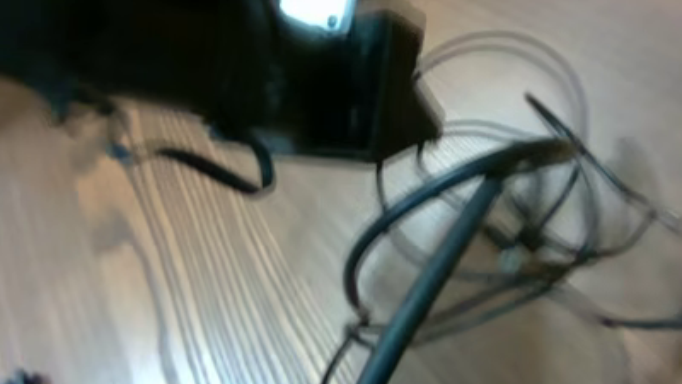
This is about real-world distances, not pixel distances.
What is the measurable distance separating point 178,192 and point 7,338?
0.679ft

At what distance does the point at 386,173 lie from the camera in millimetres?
407

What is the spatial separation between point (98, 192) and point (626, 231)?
1.541ft

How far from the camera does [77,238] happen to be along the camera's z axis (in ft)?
1.73

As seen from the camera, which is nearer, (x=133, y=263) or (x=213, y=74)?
(x=213, y=74)

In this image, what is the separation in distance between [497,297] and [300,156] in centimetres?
15.2

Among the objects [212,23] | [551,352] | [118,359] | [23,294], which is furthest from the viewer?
[23,294]

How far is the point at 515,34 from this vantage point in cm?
42.2

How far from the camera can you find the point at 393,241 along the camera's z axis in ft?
1.23

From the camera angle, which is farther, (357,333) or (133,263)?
(133,263)

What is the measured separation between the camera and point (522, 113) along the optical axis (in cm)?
38.3

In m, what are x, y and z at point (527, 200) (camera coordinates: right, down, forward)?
(0.118, 0.006, 0.348)

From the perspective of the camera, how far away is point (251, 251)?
16.68 inches

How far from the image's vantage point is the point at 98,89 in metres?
0.19

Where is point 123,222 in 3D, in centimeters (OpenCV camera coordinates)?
(-20.0, 2.9, 50.8)

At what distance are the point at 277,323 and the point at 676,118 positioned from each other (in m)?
0.29

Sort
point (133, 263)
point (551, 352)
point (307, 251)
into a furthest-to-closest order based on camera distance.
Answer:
point (133, 263) > point (307, 251) > point (551, 352)

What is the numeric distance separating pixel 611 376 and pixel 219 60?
24.3 cm

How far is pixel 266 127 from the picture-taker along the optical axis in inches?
9.07

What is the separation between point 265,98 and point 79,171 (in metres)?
0.44

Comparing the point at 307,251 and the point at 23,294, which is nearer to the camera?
the point at 307,251

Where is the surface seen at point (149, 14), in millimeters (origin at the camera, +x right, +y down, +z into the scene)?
(-64, -59, 187)

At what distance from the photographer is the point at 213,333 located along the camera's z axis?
0.40 meters
